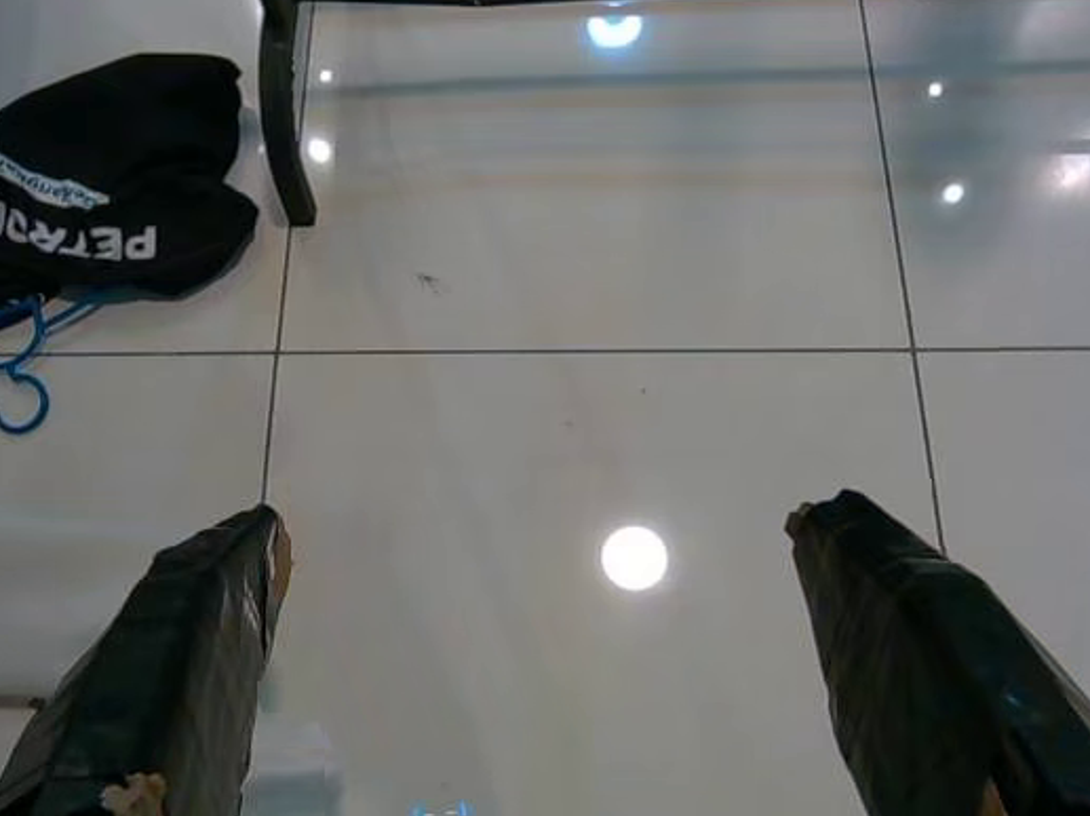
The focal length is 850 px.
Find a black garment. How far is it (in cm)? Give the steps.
Position in the image: (95, 190)
Endpoints: (11, 104), (53, 296)
Size in the image = √((53 − 11)² + (296 − 104)²) = 197 px
Actual size ≈ 19.3 cm
Depth = focal length × actual size / size in the image = 850 × 19.3 / 197 = 83.3 cm
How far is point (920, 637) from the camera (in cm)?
7.6
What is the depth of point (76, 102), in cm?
79.3
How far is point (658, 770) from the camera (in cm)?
64.2
